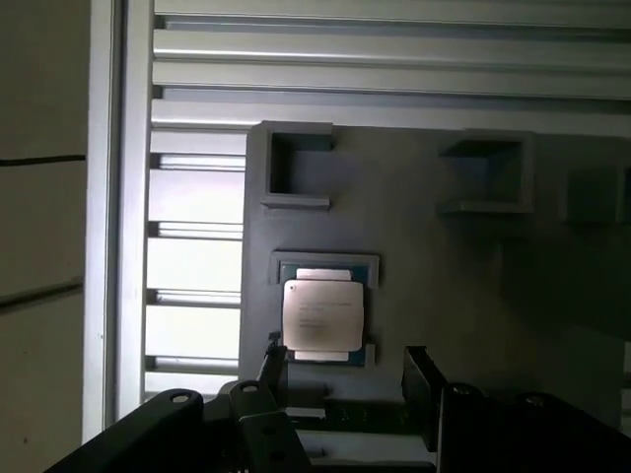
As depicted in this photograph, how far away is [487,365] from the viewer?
0.220 metres

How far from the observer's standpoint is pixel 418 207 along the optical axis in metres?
0.217

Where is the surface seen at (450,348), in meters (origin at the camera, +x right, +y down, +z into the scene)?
(0.075, 0.061, 0.220)

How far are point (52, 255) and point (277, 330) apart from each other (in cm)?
107.6

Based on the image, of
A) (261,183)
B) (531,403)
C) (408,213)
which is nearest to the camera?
(531,403)

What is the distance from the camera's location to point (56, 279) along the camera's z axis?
3.430 feet

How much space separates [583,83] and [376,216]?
0.141 meters

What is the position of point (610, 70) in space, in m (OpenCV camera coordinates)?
(0.167, -0.097, 0.219)

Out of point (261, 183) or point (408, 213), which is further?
point (408, 213)

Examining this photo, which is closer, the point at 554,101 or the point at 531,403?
the point at 531,403

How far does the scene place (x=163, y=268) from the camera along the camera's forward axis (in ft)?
0.745

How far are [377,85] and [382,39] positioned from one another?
0.026 meters

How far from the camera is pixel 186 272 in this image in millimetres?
227

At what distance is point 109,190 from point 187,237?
0.053 m

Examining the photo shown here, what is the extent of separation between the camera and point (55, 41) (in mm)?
1021

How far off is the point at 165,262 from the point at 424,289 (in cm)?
15.0

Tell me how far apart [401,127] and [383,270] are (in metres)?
0.081

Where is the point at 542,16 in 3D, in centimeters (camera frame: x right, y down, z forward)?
(12.8, -12.8, 21.9)

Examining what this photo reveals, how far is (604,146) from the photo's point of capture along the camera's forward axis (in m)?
0.217

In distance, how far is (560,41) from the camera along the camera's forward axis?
0.219 m

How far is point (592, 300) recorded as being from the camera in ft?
0.716

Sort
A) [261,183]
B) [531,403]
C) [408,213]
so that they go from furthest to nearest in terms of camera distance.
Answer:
[408,213] > [261,183] > [531,403]
